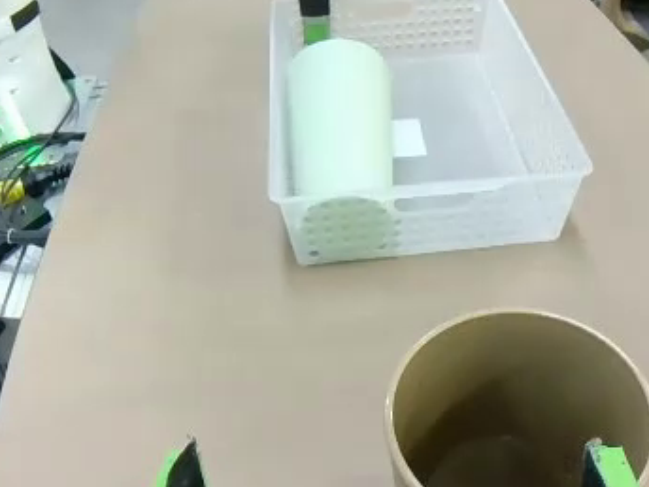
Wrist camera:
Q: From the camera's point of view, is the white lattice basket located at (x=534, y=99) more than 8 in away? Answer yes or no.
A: Yes
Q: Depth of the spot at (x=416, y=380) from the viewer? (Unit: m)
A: 0.228 m
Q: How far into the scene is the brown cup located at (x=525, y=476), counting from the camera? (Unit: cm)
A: 27.0 cm
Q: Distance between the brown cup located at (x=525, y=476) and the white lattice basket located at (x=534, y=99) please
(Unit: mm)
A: 329 mm
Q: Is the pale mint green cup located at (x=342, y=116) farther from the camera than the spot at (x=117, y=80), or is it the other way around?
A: The spot at (x=117, y=80)
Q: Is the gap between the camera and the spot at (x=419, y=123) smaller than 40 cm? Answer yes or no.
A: No
